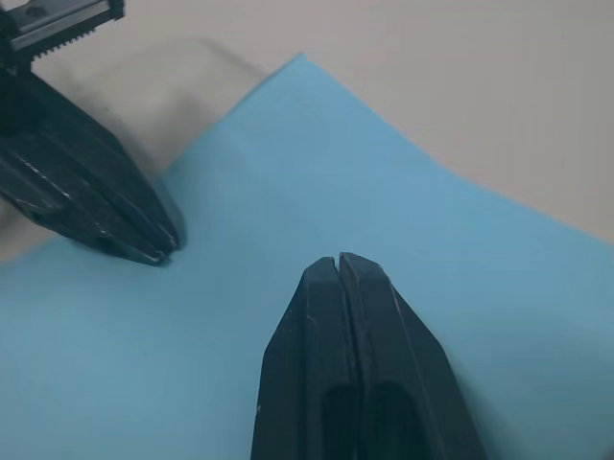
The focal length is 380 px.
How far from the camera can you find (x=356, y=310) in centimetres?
6.9

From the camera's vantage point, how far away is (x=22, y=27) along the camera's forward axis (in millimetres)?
115

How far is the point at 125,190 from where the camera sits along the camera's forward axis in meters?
0.106

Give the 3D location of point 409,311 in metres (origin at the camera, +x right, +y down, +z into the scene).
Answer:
(0.019, 0.016, 0.070)

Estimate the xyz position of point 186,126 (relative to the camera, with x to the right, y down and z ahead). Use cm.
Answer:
(-4.9, -4.1, 15.1)

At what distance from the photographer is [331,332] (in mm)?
64

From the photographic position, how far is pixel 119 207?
0.105 meters

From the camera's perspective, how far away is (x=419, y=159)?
0.120m

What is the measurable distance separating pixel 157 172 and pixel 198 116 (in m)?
0.034

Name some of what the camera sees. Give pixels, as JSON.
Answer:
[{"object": "sheet", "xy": [404, 221]}]

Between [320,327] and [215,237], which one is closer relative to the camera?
[320,327]

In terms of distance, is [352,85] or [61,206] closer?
[61,206]

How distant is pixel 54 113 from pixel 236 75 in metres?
0.082

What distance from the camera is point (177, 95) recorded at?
0.167 meters

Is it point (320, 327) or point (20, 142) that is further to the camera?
point (20, 142)

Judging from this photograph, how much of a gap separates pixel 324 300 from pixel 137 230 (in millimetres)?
63

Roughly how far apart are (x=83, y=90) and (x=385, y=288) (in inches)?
7.19

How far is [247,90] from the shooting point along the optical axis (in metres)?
0.160
